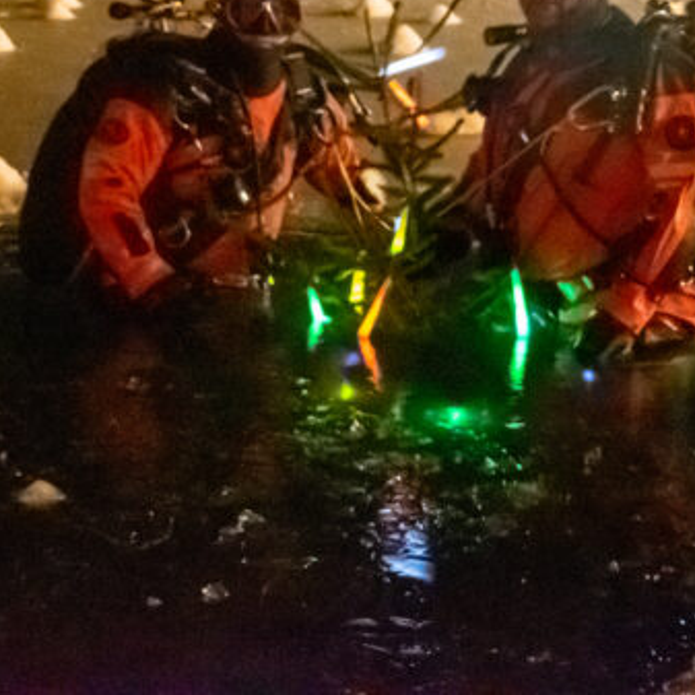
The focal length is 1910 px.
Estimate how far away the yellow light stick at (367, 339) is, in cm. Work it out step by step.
Endpoints: (387, 277), (376, 388)
True size ≈ 23.9 cm
Apparent size = √((387 − 376)² + (388 − 277)²) = 112 px
Depth = focal length × true size / apparent size = 1910 × 23.9 / 112 = 407.6 cm
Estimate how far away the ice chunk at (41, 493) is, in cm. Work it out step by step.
Endpoints: (16, 500), (65, 494)
True size ≈ 8.9 cm
Apparent size = √((65 − 16)² + (500 − 494)²) = 49 px
Depth = focal length × true size / apparent size = 1910 × 8.9 / 49 = 346.9 cm
